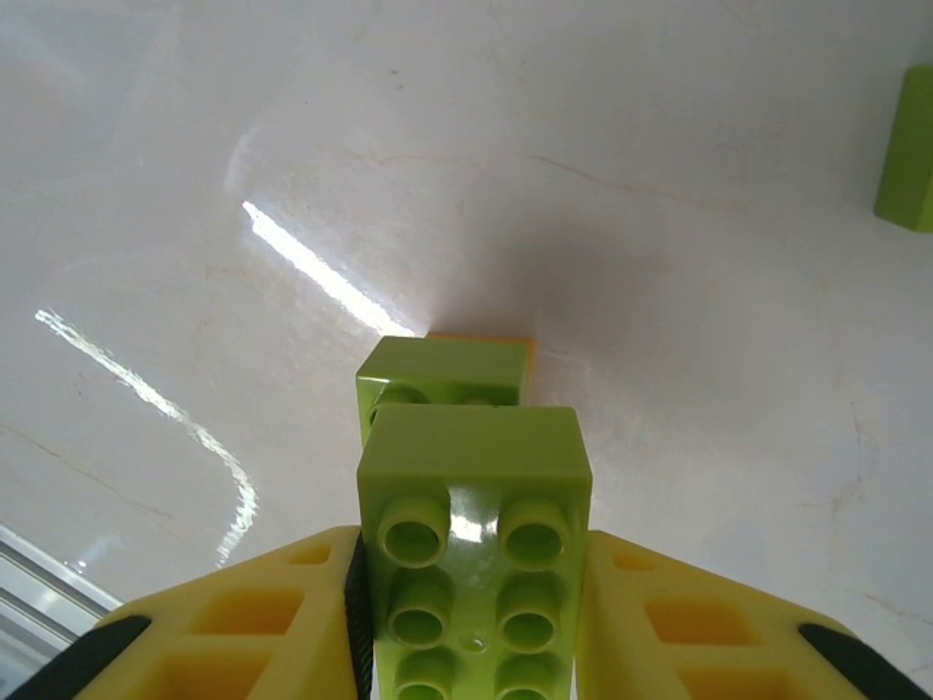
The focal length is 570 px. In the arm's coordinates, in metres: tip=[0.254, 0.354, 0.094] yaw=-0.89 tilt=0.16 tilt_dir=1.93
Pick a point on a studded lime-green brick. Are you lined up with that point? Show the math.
Studded lime-green brick: pixel (474, 503)
Spot straight below the gripper: (471, 555)
Gap right in the image ≈ 0.002 m
Gap up in the image ≈ 0.018 m
Image right, in the arm's axes = (cos(yaw), sin(yaw)) = (cos(-0.89), sin(-0.89)) = (0.629, -0.777)
Image up, in the arm's axes = (-sin(yaw), cos(yaw)) = (0.777, 0.629)
Move = gap right × image right + gap up × image up = 0.002 × (0.629, -0.777) + 0.018 × (0.777, 0.629) = (0.015, 0.010) m
Target = tip + move = (0.254, 0.354) + (0.015, 0.010) = (0.269, 0.364) m
Length of the move = √(0.015² + 0.010²) = 0.018 m
Lined up (within 0.02 m)? 0.018 < 0.02, so yes
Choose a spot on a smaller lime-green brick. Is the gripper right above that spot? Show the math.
Smaller lime-green brick: pixel (442, 376)
Spot straight below the gripper: (471, 555)
Gap right in the image ≈ -0.011 m
Gap up in the image ≈ 0.017 m
Image right, in the arm's axes = (cos(yaw), sin(yaw)) = (cos(-0.89), sin(-0.89)) = (0.629, -0.777)
Image up, in the arm's axes = (-sin(yaw), cos(yaw)) = (0.777, 0.629)
Move = gap right × image right + gap up × image up = -0.011 × (0.629, -0.777) + 0.017 × (0.777, 0.629) = (0.006, 0.019) m
Target = tip + move = (0.254, 0.354) + (0.006, 0.019) = (0.260, 0.373) m
Length of the move = √(0.006² + 0.019²) = 0.01992 m
Lined up (within 0.02 m)? 0.01992 < 0.02, so yes
